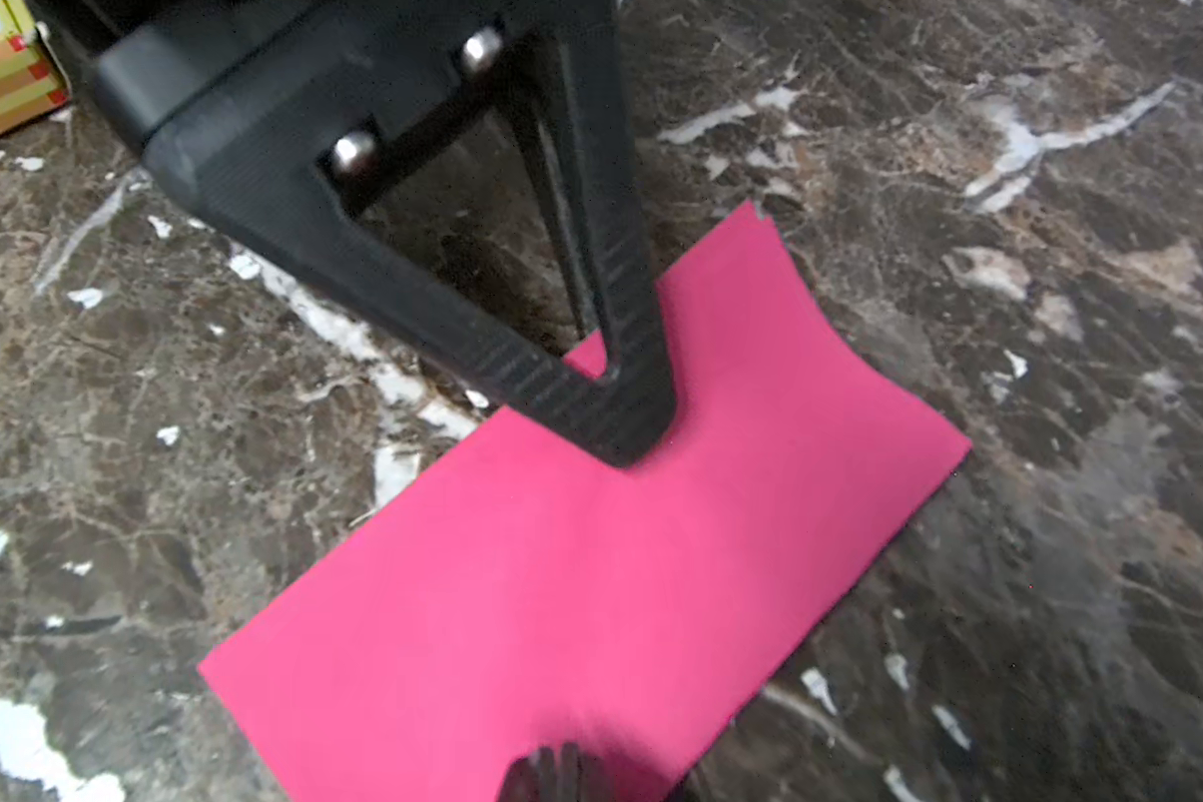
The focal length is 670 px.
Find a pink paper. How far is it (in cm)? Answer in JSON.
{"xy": [559, 598], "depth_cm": 11.4}
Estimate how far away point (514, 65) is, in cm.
9.7
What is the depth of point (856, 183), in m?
0.159
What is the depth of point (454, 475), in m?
0.125
